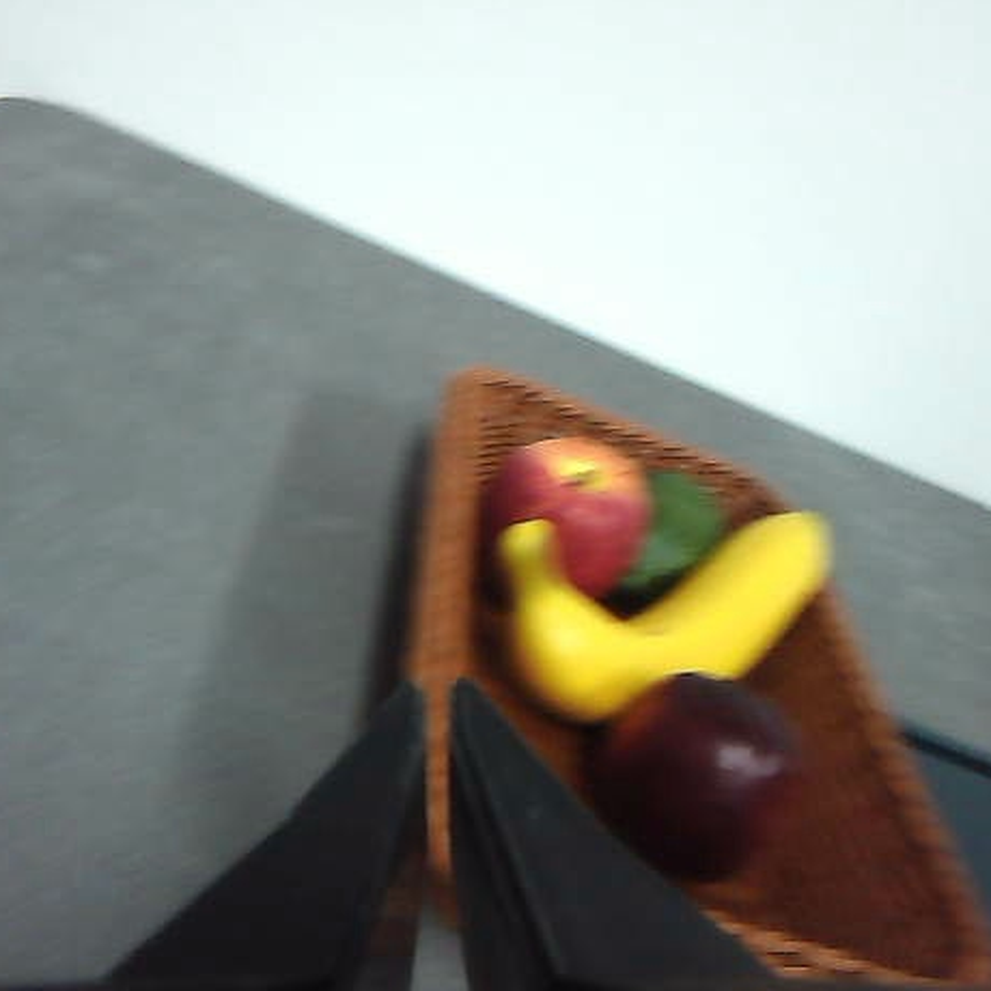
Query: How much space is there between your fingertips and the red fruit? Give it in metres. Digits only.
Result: 0.265
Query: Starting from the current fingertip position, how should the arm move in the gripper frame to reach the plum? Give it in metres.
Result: right 0.081; down 0.126; forward 0.155
